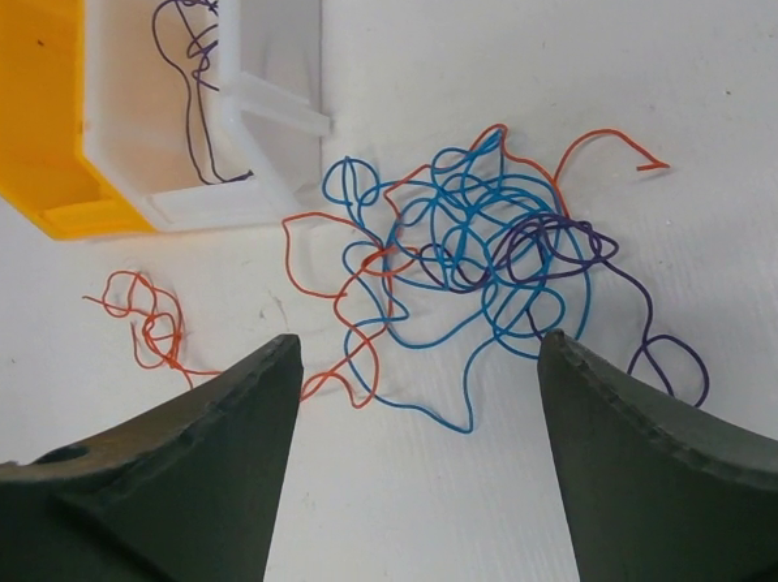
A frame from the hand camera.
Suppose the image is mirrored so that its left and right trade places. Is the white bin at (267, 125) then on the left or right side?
right
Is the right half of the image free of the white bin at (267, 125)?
yes
